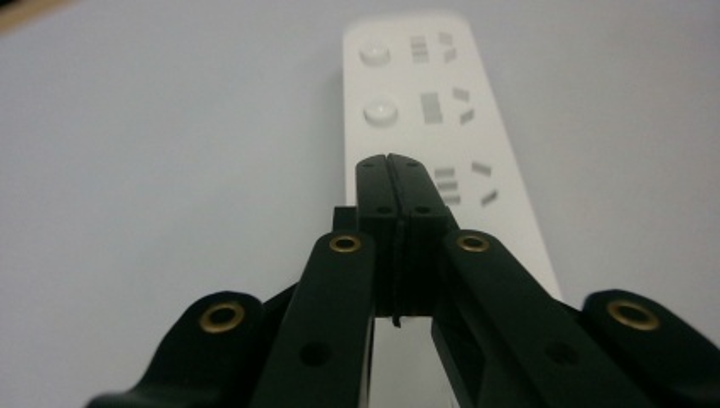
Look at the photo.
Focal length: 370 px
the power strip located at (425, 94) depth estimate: 7.0 in
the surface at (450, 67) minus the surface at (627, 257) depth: 1.4 in
